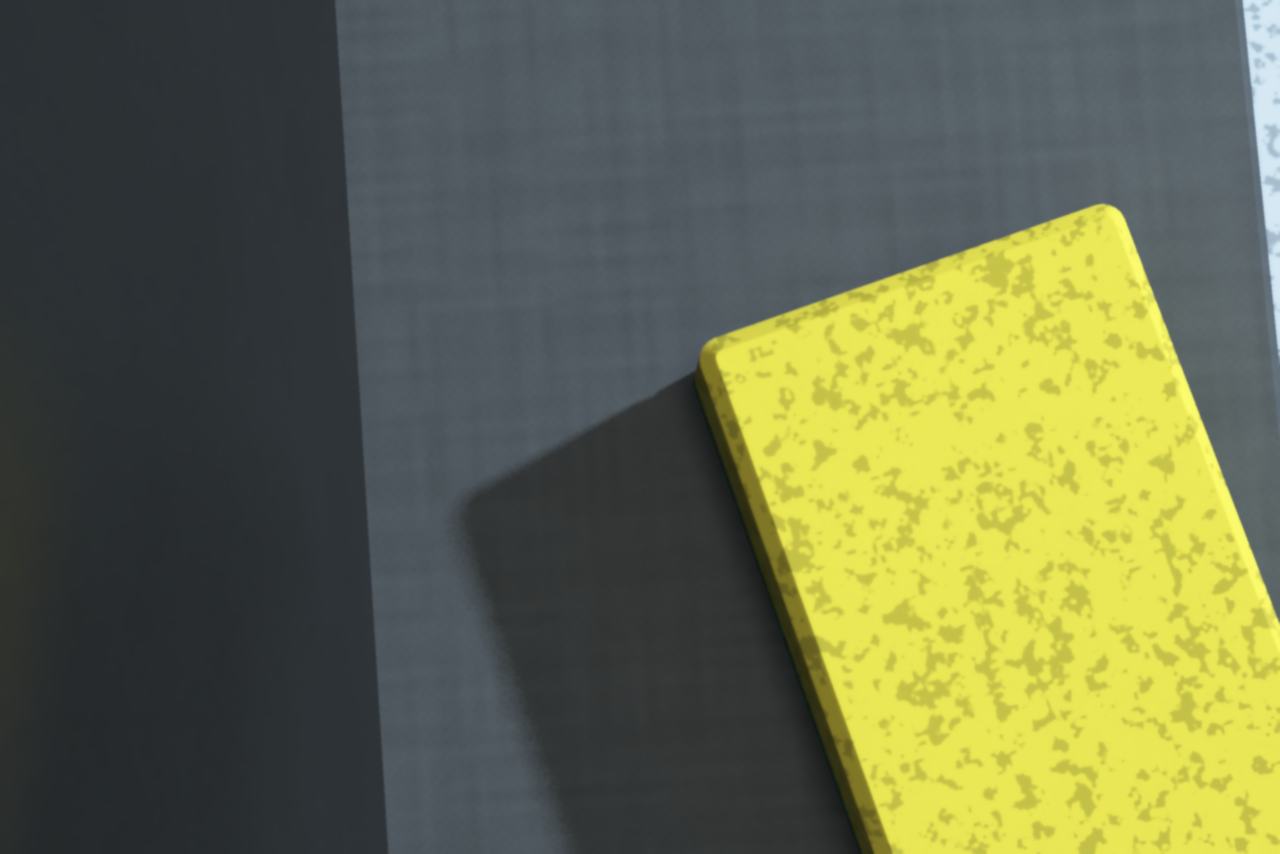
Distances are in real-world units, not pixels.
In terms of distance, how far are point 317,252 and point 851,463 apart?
0.244 ft

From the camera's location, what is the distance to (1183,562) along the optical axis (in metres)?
0.200

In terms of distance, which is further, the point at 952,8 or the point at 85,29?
the point at 952,8

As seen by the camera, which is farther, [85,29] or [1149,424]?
[1149,424]

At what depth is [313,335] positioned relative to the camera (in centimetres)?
20.1

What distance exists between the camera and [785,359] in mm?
202

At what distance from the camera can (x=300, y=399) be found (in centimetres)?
19.0

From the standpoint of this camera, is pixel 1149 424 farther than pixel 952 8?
No

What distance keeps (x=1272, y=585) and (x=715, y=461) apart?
0.082 m

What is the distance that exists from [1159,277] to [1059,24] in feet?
0.133

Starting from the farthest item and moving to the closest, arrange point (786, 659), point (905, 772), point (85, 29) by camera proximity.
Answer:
point (786, 659), point (905, 772), point (85, 29)

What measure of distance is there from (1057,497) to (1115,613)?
0.053ft

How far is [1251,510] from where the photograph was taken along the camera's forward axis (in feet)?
0.756

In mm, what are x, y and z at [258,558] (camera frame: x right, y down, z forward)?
(-39, 13, 163)

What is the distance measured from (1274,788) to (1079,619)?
3.2cm

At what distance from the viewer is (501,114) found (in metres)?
0.235

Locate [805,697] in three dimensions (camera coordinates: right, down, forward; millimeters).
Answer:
(23, 38, 223)

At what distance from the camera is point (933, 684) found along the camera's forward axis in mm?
199

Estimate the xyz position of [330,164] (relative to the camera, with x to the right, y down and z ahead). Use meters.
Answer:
(-0.043, -0.037, 0.222)

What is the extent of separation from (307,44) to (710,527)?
0.087 m

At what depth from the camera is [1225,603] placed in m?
0.200

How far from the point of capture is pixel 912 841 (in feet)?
0.647

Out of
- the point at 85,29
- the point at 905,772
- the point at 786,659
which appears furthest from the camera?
the point at 786,659
